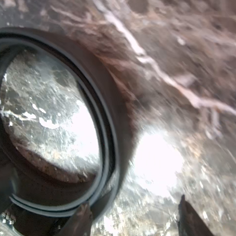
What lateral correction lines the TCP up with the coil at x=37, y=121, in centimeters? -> 9.7 centimeters to the left
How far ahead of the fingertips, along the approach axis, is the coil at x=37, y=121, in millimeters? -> roughly 82 millimeters
